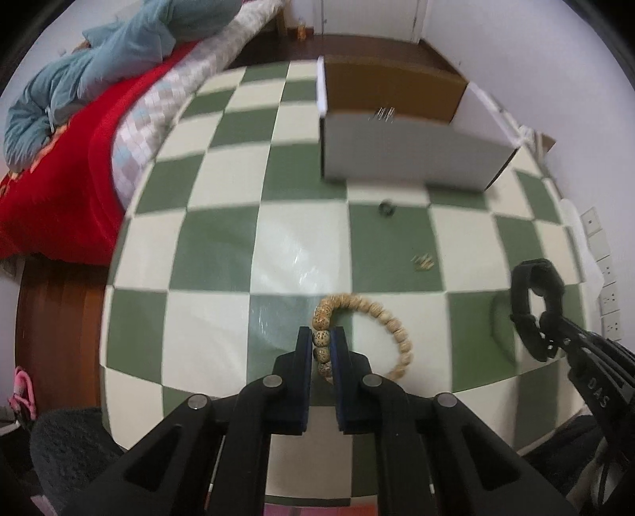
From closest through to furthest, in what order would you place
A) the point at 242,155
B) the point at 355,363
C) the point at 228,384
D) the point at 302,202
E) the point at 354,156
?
the point at 355,363 → the point at 228,384 → the point at 354,156 → the point at 302,202 → the point at 242,155

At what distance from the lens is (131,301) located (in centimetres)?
17.6

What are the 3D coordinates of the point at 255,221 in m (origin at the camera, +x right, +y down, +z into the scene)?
(-0.055, -0.041, 0.201)

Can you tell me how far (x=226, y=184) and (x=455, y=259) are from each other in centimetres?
22.3

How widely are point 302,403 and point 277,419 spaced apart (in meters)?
0.010

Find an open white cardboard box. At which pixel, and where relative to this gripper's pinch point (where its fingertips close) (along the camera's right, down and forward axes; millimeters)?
(408,155), offset (76, -131, 49)

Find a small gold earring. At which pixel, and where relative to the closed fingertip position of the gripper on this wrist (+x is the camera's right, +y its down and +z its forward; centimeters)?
(422, 261), offset (8.5, -4.1, 5.6)

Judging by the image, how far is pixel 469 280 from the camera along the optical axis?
181mm

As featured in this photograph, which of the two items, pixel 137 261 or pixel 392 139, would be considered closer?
pixel 392 139

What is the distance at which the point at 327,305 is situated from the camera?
0.163 metres

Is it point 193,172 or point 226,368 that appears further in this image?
point 193,172

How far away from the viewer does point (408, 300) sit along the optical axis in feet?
0.579

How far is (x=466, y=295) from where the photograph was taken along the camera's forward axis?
6.94 inches

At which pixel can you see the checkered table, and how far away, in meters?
(222, 246), 0.193 meters

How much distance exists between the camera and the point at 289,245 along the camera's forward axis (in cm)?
19.2

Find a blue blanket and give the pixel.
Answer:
(99, 67)

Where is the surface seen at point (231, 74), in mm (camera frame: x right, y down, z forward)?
(-157, -348, 308)

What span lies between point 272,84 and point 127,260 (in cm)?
30.9

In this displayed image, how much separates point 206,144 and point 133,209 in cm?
11.5

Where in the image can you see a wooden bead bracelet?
[380,313]

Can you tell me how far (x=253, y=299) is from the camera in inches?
6.99

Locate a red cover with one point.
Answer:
(59, 190)

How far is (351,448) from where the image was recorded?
13.9cm
